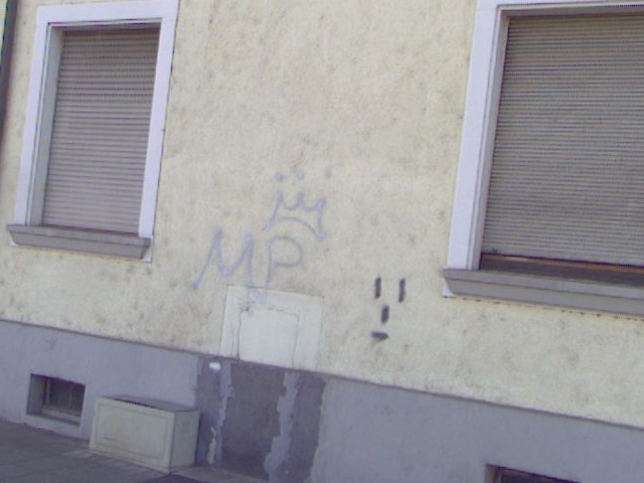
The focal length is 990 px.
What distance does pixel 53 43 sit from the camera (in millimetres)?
8721

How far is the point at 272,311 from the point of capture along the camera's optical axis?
7533 millimetres

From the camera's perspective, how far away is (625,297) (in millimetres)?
6379

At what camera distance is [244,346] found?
7600mm

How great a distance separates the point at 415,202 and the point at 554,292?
116 centimetres

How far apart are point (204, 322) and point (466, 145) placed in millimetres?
2405

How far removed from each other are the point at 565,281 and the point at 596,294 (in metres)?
0.34

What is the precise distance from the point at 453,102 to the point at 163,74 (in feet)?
8.03

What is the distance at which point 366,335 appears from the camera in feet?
23.6

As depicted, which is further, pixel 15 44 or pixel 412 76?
pixel 15 44

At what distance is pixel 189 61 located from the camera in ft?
26.3

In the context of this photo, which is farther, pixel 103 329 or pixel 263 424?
pixel 103 329

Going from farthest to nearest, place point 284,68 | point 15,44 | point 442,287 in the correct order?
point 15,44, point 284,68, point 442,287

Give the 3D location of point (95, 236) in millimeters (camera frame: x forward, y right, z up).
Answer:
(8135, -1895, 41)

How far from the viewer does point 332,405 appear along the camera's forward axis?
7169mm

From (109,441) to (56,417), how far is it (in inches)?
46.8

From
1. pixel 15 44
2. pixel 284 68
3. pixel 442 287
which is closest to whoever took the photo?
pixel 442 287

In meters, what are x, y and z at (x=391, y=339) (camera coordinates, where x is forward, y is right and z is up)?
(7.11, 0.48, -0.67)

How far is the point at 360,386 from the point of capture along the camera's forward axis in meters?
7.09

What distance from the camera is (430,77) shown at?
7.18 m

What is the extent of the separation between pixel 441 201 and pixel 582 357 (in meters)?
1.39

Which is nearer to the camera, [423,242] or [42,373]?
[423,242]

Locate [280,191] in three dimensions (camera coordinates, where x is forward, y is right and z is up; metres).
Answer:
(7.61, -0.33, 0.36)
